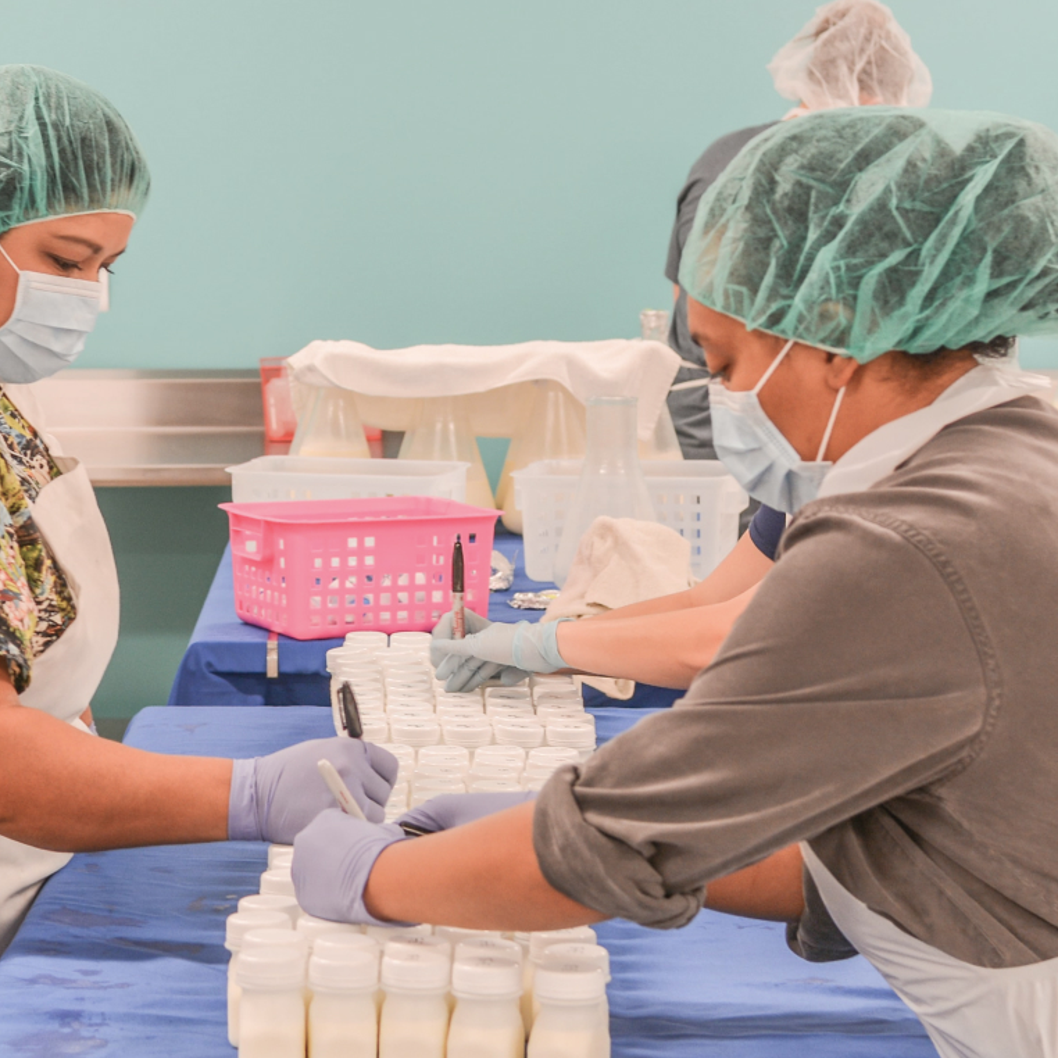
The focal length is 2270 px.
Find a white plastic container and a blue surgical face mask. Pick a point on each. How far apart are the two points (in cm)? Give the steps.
White plastic container: at (343, 478), depth ≈ 275.0 cm
Blue surgical face mask: at (767, 444), depth ≈ 177.2 cm
Gap across the image ≈ 38.0 cm
Depth gap = 275.0 - 177.2 = 97.8 cm
Distance = √(gap across the image² + depth gap²) = √(38.0² + 97.8²) = 104.9 cm
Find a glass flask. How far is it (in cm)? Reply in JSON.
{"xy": [606, 476], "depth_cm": 267.2}
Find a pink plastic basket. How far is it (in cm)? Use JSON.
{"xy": [356, 564], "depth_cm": 250.4}
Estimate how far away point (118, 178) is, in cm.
197.9
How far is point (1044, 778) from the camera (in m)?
1.556
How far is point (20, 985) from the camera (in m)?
1.723
